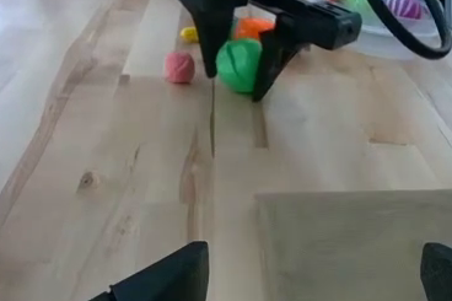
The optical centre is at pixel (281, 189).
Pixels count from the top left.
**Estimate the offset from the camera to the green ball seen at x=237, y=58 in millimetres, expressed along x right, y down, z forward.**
(-38, -114, 345)

